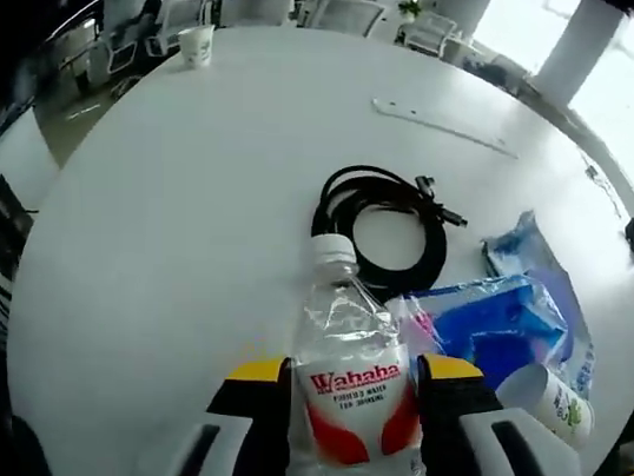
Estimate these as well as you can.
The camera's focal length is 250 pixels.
Depth-wise, the point at x=476, y=91 or the point at x=488, y=194: which comes first? Answer: The point at x=488, y=194.
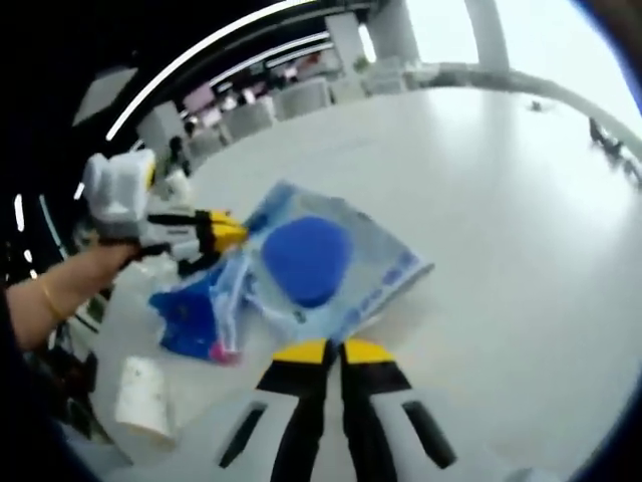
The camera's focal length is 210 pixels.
Depth-wise, the point at x=198, y=145 or the point at x=418, y=330: which comes first? Answer: The point at x=418, y=330.
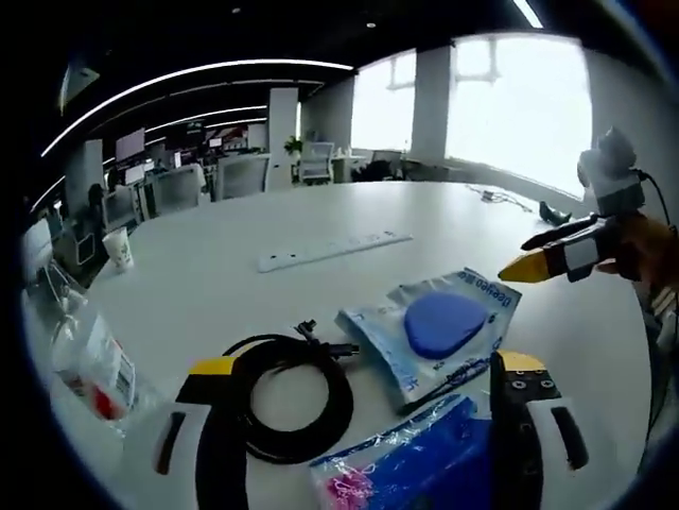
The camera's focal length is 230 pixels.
Depth-wise, the point at x=308, y=383 or the point at x=401, y=142: which comes first? Answer: The point at x=308, y=383.
